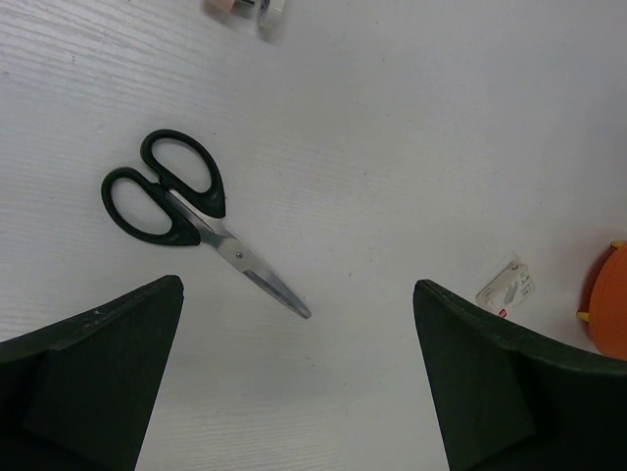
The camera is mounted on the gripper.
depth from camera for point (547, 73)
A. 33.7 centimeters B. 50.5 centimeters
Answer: A
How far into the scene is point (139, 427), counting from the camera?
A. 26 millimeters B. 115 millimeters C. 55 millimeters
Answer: B
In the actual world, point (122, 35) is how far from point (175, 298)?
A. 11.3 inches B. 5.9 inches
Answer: B
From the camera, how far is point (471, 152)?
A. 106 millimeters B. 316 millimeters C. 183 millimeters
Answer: B
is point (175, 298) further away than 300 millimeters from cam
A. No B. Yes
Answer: A
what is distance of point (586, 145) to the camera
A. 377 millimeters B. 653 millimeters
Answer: A
